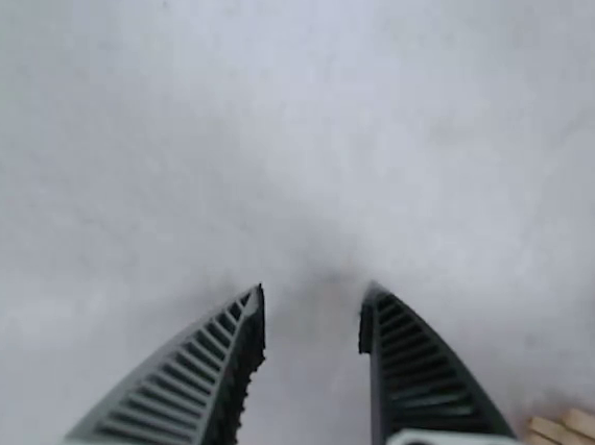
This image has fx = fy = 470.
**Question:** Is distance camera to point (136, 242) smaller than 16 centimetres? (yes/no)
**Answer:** Yes.

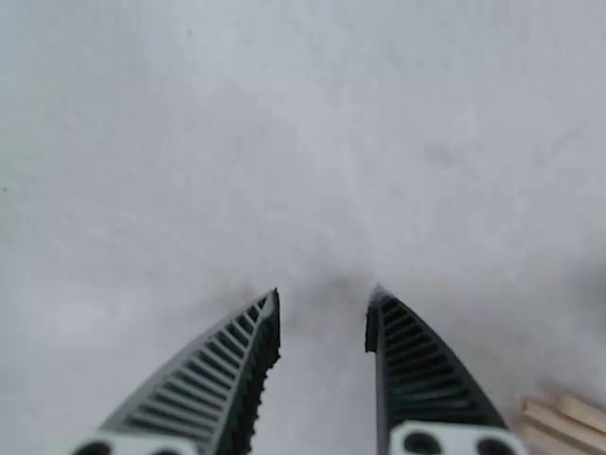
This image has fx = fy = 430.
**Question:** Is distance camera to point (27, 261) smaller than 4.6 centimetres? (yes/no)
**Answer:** No.

